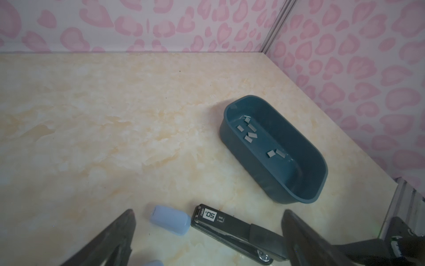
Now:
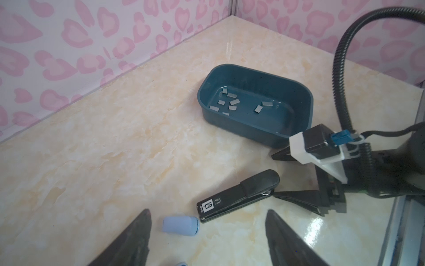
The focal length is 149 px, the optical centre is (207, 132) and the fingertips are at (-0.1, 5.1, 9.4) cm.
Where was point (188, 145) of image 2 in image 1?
[196, 144]
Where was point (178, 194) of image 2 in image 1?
[174, 186]
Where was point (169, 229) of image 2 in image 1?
[158, 219]
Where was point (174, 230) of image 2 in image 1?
[163, 221]
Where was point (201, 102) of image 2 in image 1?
[227, 118]
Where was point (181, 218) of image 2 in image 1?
[175, 212]
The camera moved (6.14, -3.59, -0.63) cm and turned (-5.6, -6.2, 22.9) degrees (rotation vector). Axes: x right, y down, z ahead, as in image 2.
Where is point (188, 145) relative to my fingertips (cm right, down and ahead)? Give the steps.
Match in image 1: (196, 144)
Lens distortion: small
Without the rotation = (196, 144) rotated by (5.6, 6.2, -22.9) degrees = (214, 130)
Parallax in x = 214 - 188 = 26 px
Pixels from centre = 214 - 207 = 7 px
Depth = (focal length * move right - pixels from centre * move ahead) / parallax = (149 * 6.14 - 7 * (-0.63)) / 26 = (914.86 - (-4.41)) / 26 = 919.27 / 26 = 35.4 cm
Right of the camera ≈ -4.5 cm
Down from the camera ≈ 2.8 cm
Offset = (right, down, depth) - fingertips = (-4.5, 2.8, 35.4) - (-0.1, 5.1, 9.4) = (-4.4, -2.3, 26.0) cm
Is that point where the fingertips would close? no
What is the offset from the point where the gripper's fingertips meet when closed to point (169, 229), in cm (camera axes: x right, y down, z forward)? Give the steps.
Match in image 1: (158, 219)
Lens distortion: small
Without the rotation = (158, 219) rotated by (5.6, 6.2, -22.9) degrees = (209, 208)
Parallax in x = 209 - 169 = 40 px
Pixels from centre = 209 - 207 = 2 px
Depth = (focal length * move right - pixels from centre * move ahead) / parallax = (149 * 6.14 - 2 * (-0.63)) / 40 = (914.86 - (-1.26)) / 40 = 916.12 / 40 = 22.9 cm
Right of the camera ≈ -5.8 cm
Down from the camera ≈ 14.0 cm
Offset = (right, down, depth) - fingertips = (-5.8, 14.0, 22.9) - (-0.1, 5.1, 9.4) = (-5.7, 8.9, 13.5) cm
Is that point where the fingertips would close? no
